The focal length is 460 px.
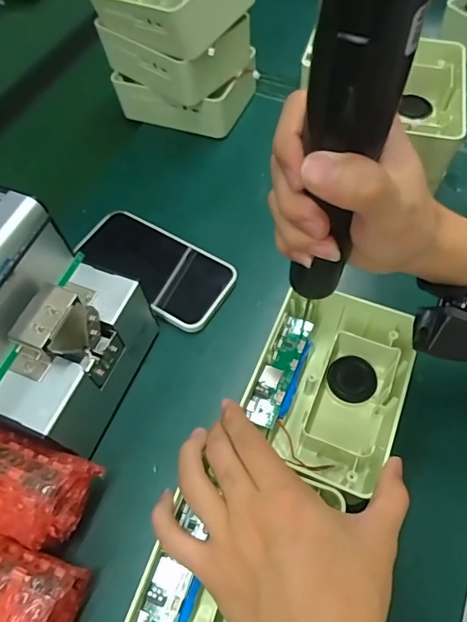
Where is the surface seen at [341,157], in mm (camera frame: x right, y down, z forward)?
(45, -64, 191)

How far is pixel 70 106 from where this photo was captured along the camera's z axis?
1.927 ft

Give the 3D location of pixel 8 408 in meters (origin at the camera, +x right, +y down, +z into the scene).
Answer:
(-0.144, 0.062, 0.292)

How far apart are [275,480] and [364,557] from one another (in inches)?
2.43

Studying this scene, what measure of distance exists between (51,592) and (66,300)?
174 mm

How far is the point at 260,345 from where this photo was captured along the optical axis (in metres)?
0.40

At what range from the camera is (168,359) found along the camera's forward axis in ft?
1.29

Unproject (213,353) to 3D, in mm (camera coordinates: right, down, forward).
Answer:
(-17, 37, 394)

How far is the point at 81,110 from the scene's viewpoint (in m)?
0.58

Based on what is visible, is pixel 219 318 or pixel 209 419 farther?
pixel 219 318

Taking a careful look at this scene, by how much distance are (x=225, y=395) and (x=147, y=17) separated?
349 millimetres

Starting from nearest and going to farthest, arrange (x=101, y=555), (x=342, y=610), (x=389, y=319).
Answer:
1. (x=342, y=610)
2. (x=101, y=555)
3. (x=389, y=319)

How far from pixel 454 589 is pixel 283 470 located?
148 millimetres

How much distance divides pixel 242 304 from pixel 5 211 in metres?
0.20

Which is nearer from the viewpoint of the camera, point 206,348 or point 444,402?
point 444,402

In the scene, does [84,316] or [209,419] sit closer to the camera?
[84,316]

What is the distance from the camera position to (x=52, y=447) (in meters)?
0.30

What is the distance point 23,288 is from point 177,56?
27.2 centimetres

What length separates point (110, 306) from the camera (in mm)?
328

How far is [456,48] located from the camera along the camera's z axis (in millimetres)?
435

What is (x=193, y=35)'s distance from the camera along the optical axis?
0.41m

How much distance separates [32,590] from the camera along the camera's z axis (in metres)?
0.26

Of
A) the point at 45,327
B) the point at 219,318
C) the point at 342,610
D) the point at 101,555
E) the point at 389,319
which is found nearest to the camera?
the point at 342,610
